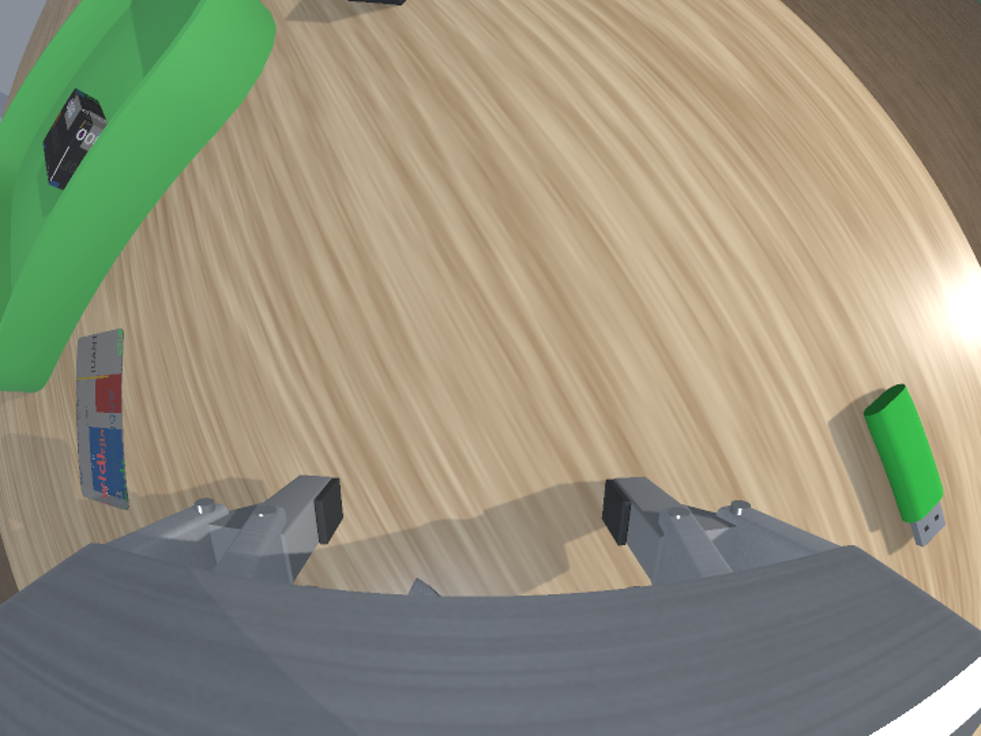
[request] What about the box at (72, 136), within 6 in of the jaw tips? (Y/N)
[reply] N
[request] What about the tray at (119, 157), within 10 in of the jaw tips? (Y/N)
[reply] Y
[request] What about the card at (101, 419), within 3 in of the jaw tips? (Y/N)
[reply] N
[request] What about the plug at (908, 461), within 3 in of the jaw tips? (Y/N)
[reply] N
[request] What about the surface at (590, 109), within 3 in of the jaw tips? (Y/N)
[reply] N
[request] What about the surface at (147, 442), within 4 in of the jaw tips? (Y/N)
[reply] N
